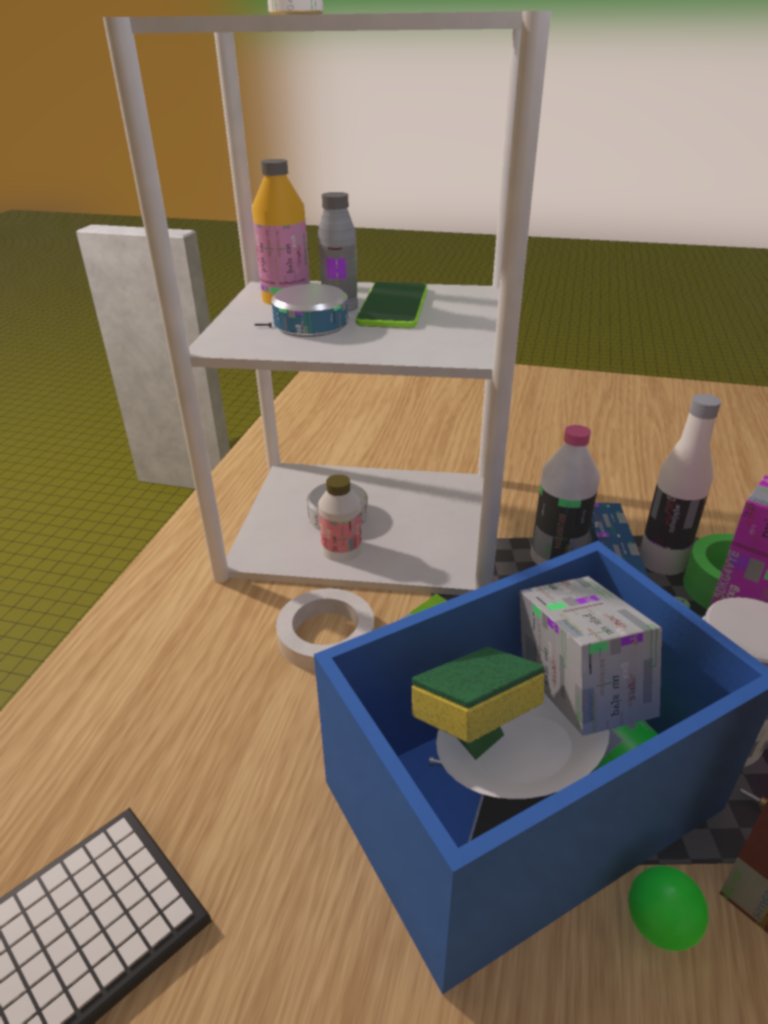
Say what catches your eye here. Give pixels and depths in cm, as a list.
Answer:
- sponge (477, 693): 52.1 cm

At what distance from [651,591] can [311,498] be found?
1.615 ft

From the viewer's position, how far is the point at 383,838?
52.9 cm

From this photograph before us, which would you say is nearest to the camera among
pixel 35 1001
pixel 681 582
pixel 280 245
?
pixel 35 1001

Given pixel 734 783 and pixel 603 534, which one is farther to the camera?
pixel 603 534

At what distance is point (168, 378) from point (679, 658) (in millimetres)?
1703

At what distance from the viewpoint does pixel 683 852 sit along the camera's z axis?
0.594 m

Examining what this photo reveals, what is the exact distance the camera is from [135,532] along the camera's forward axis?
200.9 cm

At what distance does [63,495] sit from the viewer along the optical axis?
2.172 m

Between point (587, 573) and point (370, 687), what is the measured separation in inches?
9.42

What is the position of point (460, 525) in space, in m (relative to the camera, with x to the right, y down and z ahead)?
(0.106, 0.019, 0.967)

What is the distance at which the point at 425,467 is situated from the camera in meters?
1.119

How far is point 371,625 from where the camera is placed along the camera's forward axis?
79.1 centimetres

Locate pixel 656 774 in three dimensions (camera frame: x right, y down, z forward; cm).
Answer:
(19.4, 18.7, 49.7)

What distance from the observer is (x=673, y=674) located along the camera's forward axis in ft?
2.031

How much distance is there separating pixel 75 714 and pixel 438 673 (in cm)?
40.6

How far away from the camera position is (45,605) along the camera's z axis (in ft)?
5.768

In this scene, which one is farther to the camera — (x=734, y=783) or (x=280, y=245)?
(x=280, y=245)
